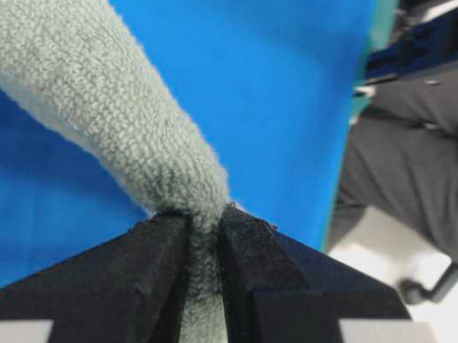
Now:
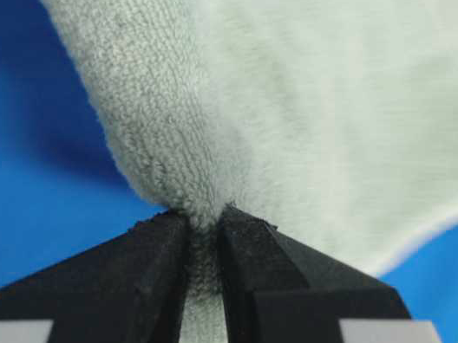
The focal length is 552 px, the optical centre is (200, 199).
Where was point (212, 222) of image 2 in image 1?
moved
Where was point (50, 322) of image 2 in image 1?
on the gripper
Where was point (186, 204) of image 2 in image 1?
moved
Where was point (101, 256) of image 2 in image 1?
on the gripper
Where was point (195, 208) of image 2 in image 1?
moved
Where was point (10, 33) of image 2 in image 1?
out of view
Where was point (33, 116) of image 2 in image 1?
out of view
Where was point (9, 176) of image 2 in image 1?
out of view
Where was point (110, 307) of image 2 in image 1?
on the gripper
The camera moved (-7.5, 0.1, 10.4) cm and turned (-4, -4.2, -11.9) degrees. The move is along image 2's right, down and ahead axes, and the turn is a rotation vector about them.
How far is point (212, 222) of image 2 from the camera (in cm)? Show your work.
Match in image 1: it moved, so can't triangulate
Depth by eye ≈ 15.0 cm
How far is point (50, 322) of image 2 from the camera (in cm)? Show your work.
Match in image 1: it moves with the camera, so can't triangulate
Depth by eye ≈ 8.3 cm
